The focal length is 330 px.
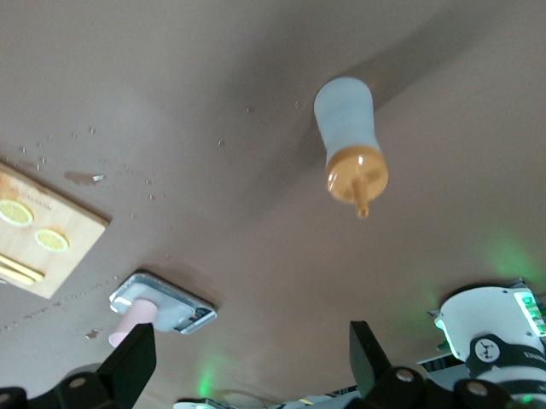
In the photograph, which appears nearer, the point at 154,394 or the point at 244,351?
the point at 244,351

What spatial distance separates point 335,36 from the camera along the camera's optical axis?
14.14 inches

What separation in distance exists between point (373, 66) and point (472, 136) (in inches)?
6.58

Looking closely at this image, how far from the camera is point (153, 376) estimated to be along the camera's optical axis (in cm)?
106.6

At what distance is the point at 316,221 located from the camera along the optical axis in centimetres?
54.8

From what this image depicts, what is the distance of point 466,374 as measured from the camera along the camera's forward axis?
0.82 metres

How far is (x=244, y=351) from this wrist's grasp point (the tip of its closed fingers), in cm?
80.9

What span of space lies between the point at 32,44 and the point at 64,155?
0.522 ft

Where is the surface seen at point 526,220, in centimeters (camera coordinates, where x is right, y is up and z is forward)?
(39.6, -2.3, 51.4)

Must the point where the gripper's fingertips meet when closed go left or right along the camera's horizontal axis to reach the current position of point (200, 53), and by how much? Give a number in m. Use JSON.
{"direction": "left", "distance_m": 0.076}

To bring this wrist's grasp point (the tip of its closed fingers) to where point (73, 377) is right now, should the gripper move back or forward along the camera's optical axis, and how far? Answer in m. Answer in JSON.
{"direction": "back", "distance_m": 0.060}

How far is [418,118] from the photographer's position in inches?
16.38

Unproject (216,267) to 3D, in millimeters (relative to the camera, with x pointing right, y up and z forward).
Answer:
(-115, -120, 649)

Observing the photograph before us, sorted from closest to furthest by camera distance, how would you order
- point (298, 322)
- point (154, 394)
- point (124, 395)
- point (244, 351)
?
point (124, 395), point (298, 322), point (244, 351), point (154, 394)

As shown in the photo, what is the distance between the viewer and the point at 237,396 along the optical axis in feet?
3.76

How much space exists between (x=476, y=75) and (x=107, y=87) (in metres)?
0.45

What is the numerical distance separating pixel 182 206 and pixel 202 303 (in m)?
0.27

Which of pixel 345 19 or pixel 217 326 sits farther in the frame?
pixel 217 326

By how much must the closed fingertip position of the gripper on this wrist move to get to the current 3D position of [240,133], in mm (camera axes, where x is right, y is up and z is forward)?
(-36, 158, 283)

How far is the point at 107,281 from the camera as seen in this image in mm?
711

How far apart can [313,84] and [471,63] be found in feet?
0.58

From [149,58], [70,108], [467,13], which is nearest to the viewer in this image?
[467,13]

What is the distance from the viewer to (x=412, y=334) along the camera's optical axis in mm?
773

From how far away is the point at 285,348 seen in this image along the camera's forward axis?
86.6 centimetres

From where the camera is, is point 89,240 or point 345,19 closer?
point 345,19

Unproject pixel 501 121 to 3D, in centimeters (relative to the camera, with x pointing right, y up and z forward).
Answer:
(28.4, 10.6, 41.0)

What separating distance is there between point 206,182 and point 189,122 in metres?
0.10
